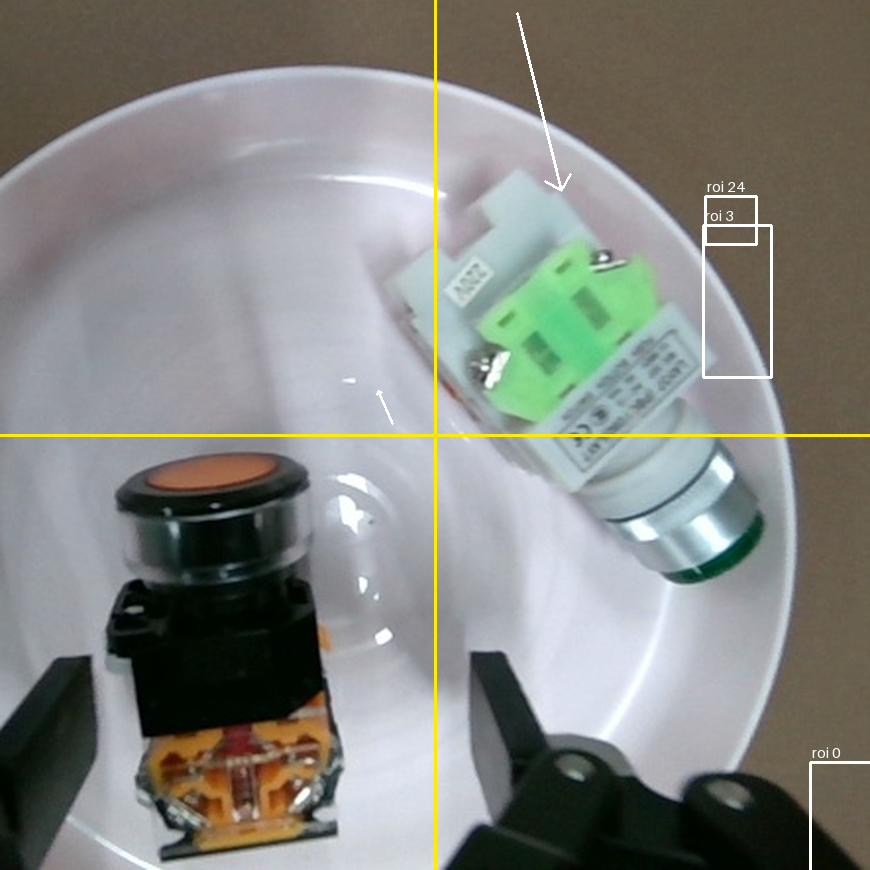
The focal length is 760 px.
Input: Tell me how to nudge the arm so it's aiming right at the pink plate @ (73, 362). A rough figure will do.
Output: 0.04m to the left, 0.07m up
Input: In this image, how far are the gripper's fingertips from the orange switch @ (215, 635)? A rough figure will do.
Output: About 0.04m
